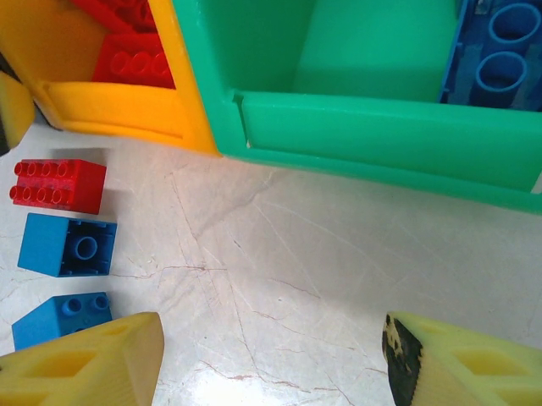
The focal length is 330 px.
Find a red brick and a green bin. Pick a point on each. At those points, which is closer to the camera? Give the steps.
Red brick: at (58, 185), depth ≈ 20.3 cm
Green bin: at (373, 127), depth ≈ 10.0 cm
Comparison: 10.0 < 20.3
Closer to the camera: green bin
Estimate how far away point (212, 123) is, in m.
0.126
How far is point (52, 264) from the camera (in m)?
0.175
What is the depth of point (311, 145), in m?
0.114
